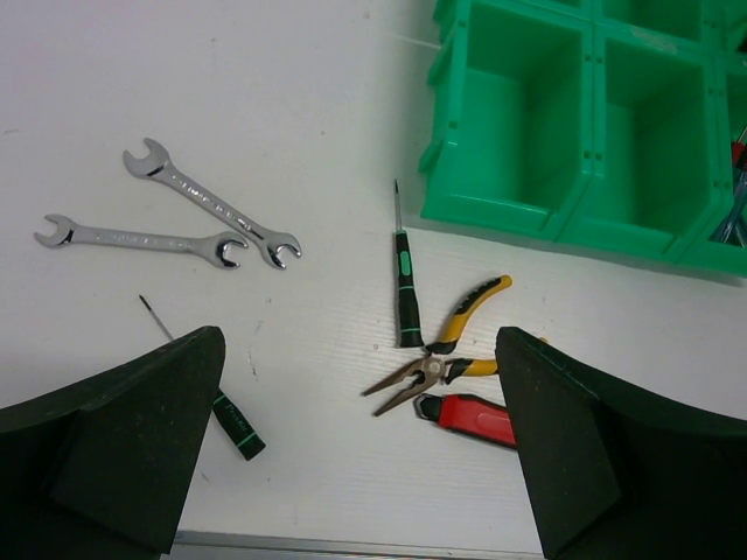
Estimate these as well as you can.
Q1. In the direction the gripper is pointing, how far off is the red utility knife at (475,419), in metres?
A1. 0.061

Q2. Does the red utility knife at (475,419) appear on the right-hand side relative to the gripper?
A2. Yes

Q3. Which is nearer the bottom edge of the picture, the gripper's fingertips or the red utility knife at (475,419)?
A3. The red utility knife at (475,419)

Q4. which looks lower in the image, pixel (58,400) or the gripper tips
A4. Pixel (58,400)

